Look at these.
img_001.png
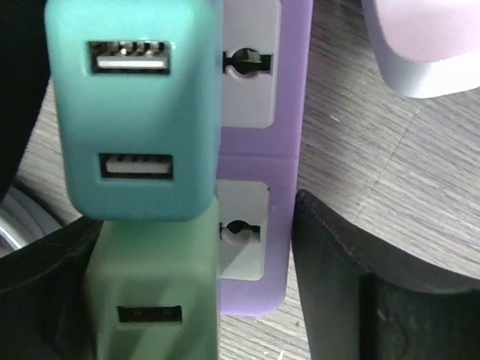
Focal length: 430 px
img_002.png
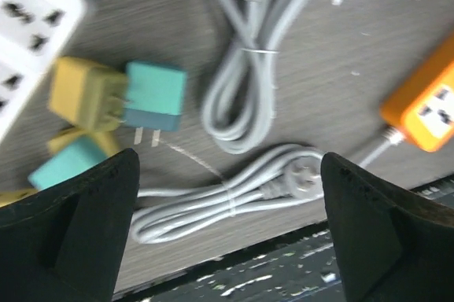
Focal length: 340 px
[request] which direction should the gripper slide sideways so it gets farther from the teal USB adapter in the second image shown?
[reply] right
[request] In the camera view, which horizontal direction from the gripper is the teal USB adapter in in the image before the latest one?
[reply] left
